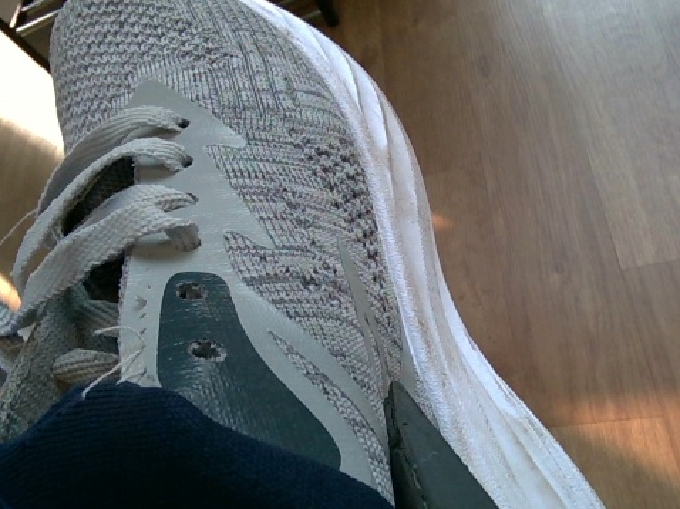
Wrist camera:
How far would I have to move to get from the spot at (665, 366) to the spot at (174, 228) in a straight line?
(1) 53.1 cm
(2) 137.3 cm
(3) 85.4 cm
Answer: 1
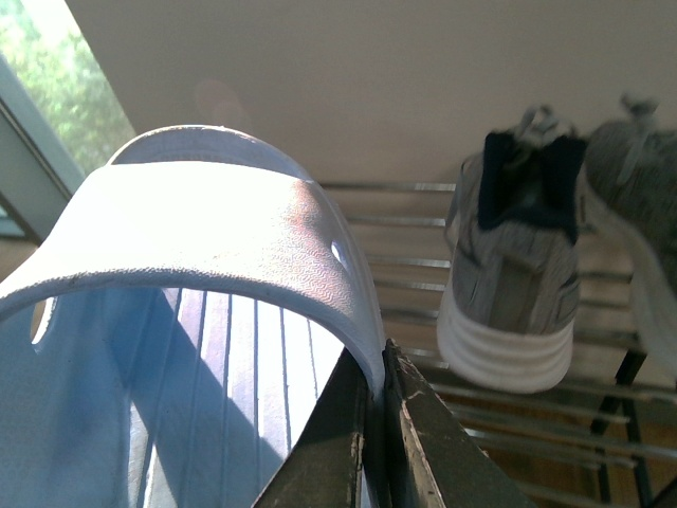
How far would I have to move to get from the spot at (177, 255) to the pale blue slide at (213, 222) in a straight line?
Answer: 1.2 cm
